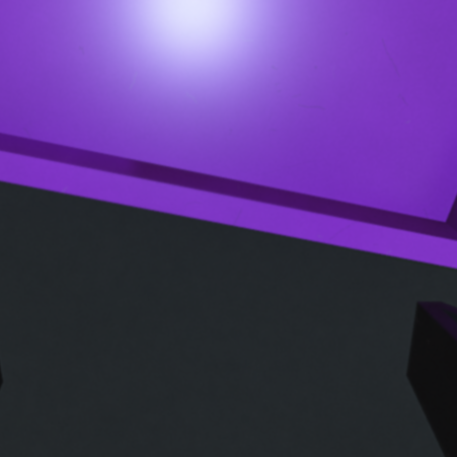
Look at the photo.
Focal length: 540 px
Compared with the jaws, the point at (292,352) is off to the right.
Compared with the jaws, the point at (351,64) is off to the right.
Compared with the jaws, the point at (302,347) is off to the right.
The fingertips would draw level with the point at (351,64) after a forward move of 3.9 cm.
